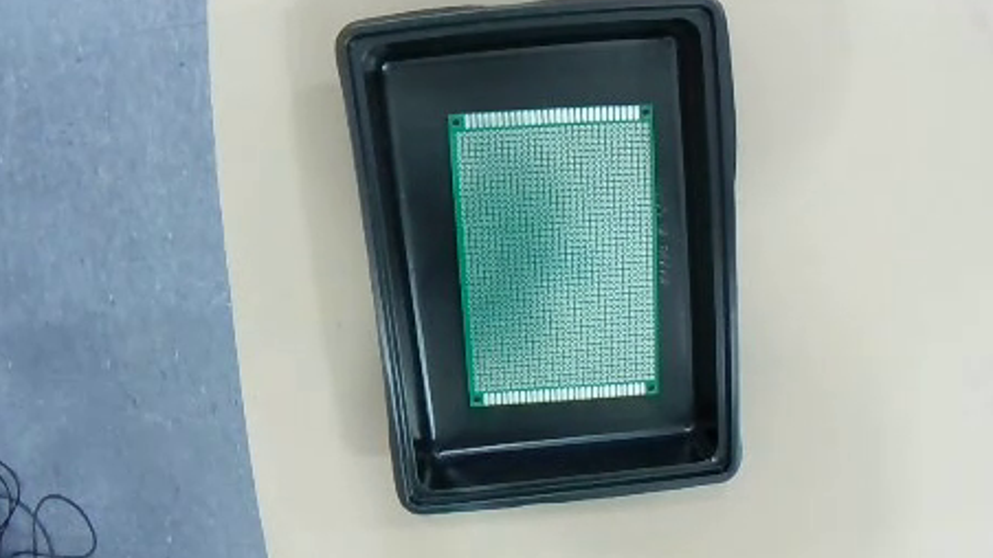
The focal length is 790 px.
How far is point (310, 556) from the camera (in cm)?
36.1
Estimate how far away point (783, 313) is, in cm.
31.9
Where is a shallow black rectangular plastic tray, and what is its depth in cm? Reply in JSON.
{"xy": [418, 69], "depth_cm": 28.9}
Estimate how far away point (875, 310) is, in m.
0.32
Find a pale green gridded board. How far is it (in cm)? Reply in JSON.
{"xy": [554, 185], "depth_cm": 30.2}
